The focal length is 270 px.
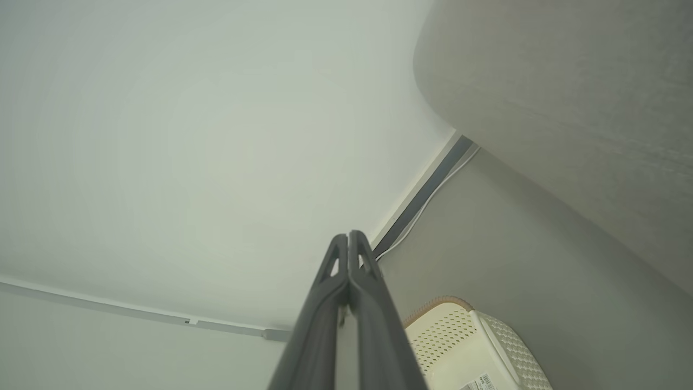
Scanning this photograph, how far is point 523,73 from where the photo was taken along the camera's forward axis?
19.9 centimetres

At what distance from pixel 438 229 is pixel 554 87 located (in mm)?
557

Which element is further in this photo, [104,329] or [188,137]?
[104,329]

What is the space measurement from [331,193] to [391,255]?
291mm

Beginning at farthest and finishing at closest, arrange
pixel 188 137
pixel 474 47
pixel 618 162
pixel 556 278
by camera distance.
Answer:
pixel 188 137
pixel 556 278
pixel 474 47
pixel 618 162

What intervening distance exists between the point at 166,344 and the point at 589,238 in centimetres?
105.4

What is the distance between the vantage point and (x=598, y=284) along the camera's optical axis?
14.51 inches

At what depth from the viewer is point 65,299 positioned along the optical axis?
72.2cm

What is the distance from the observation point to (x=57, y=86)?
1.544 feet

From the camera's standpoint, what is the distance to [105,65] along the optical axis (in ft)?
1.547

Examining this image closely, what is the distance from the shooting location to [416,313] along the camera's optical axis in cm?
45.5

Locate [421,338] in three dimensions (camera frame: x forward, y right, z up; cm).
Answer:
(49.1, 14.5, -26.5)

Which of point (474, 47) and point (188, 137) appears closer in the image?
point (474, 47)

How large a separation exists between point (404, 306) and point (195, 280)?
0.627 meters

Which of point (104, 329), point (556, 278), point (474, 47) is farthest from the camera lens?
point (104, 329)

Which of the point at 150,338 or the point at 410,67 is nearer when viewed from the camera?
the point at 410,67

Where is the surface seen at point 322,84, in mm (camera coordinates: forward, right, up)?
(568, -45, 243)

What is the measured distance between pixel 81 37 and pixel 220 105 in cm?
24.9

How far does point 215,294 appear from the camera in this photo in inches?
33.72

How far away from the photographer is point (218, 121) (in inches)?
22.44

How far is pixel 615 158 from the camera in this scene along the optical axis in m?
0.142

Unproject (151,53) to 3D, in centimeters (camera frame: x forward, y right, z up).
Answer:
(47.7, -35.6, 26.7)

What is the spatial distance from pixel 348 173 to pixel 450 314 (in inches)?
15.91
